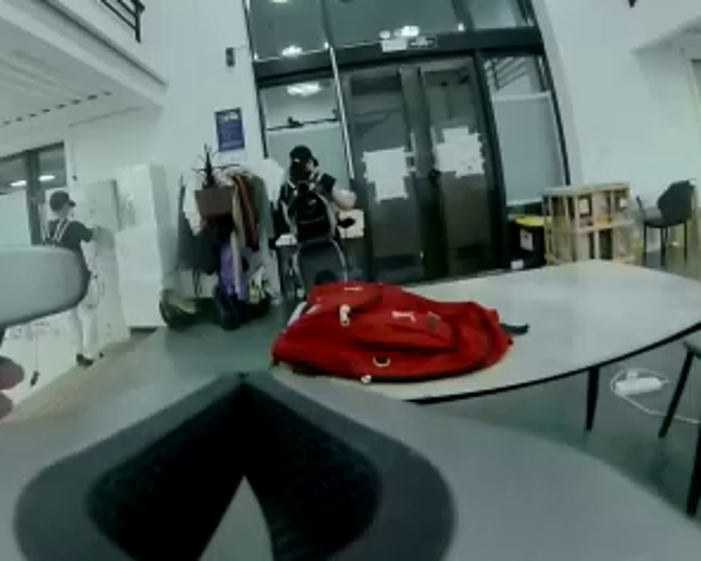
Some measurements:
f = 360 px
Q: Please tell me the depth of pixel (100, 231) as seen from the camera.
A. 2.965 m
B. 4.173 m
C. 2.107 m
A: A
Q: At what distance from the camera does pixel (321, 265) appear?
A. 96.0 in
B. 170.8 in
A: A
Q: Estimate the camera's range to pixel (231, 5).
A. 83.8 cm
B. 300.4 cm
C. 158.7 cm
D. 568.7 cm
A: B
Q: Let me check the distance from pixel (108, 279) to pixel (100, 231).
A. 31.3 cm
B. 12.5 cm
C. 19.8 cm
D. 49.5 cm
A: D
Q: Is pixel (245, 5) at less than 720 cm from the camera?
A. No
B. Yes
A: B
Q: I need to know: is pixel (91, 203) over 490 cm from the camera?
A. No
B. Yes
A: A
